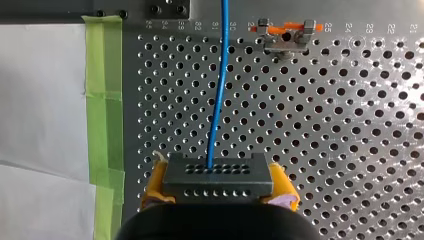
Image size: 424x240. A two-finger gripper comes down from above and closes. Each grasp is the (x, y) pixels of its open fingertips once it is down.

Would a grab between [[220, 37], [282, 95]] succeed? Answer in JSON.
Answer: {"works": false, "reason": "misses"}

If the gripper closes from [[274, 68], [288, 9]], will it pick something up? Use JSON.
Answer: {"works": true}

